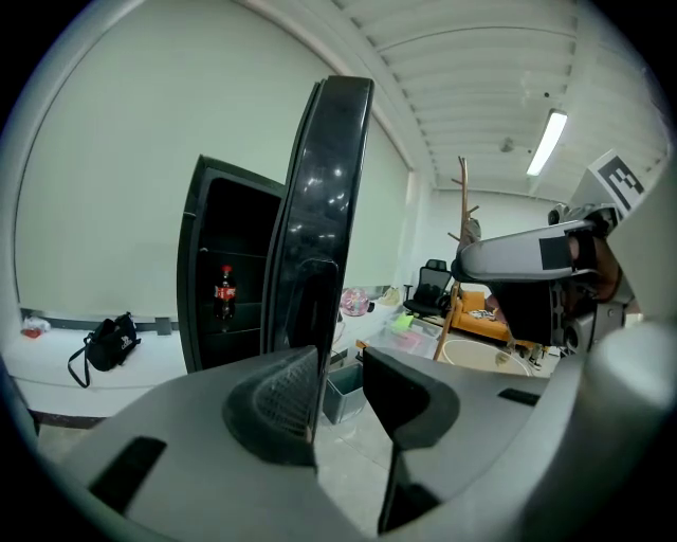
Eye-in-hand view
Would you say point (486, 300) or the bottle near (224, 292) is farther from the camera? Point (486, 300).
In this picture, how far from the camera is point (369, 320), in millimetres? 1557 millimetres.
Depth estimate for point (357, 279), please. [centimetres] 165.4 centimetres.
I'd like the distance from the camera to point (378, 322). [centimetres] 170.8 centimetres.
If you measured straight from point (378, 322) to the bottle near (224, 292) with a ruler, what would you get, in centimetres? 160.8 centimetres.
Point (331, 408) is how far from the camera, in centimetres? 67.6 centimetres.
